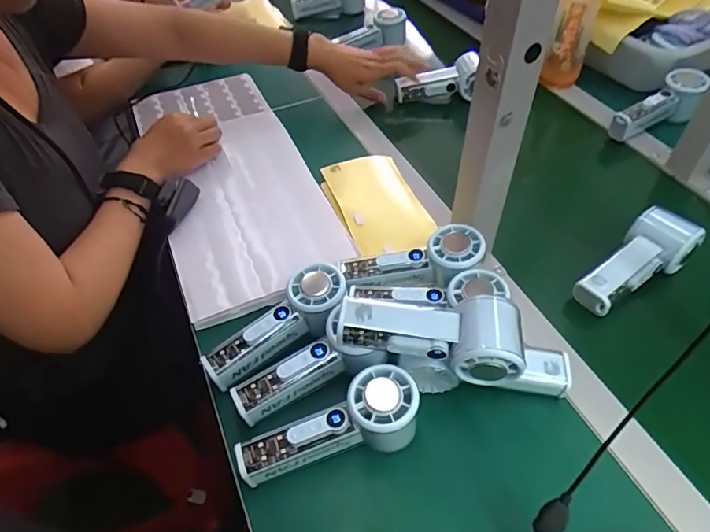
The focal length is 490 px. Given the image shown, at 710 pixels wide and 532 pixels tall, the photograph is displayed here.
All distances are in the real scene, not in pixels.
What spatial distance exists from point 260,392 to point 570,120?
762mm

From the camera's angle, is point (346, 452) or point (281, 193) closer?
point (346, 452)

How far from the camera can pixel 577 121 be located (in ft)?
2.937

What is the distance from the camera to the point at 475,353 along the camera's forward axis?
38.4 cm

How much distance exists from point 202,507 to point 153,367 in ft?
2.020

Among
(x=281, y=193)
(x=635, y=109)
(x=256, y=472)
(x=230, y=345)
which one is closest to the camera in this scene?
(x=256, y=472)

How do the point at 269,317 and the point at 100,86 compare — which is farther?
the point at 100,86

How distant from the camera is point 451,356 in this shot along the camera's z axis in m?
0.402

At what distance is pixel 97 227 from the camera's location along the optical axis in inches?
21.55

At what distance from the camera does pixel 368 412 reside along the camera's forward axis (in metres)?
0.397

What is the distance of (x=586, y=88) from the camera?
2.782 feet

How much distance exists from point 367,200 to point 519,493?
14.32 inches

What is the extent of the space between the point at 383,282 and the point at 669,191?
0.471 m

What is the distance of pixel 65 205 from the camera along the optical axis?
21.53 inches

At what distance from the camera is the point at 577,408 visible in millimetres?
445

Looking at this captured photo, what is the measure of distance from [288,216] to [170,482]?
0.719m

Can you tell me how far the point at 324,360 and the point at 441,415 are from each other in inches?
4.67

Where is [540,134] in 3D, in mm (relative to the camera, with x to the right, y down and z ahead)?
(345, -245, 917)

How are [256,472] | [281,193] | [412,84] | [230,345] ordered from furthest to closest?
[412,84] → [281,193] → [230,345] → [256,472]

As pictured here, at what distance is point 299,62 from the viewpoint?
75.8 centimetres

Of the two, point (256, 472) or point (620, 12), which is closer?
point (256, 472)

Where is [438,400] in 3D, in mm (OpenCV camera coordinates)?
(77, 124, 452)

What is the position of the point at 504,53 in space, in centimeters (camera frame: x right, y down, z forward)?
(11.8, -16.7, 38.7)
